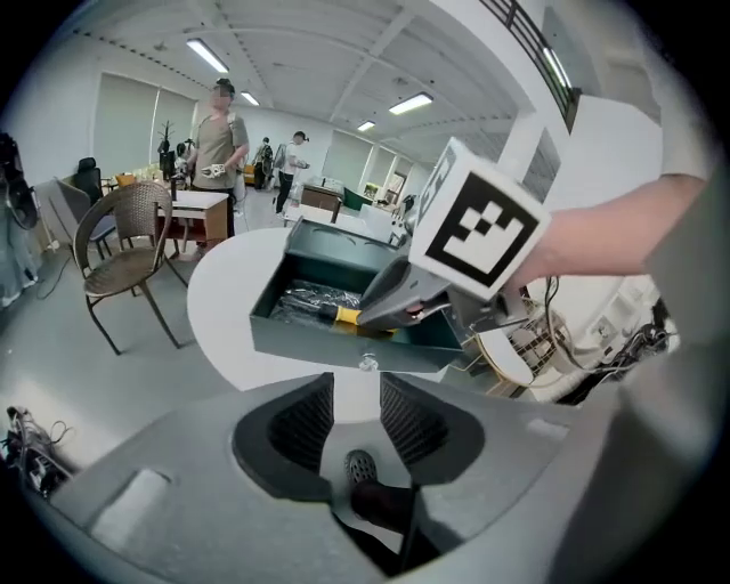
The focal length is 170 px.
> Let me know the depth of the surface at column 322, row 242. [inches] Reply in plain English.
Its depth is about 11.1 inches.
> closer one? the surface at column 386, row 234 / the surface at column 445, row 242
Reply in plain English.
The surface at column 445, row 242.
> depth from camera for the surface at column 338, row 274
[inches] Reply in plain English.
It's 10.6 inches away.
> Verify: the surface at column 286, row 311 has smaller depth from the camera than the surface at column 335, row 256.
yes
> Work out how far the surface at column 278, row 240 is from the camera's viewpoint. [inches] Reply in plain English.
Roughly 15.2 inches.
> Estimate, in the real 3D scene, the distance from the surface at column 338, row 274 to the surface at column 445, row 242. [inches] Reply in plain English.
Close to 7.7 inches.
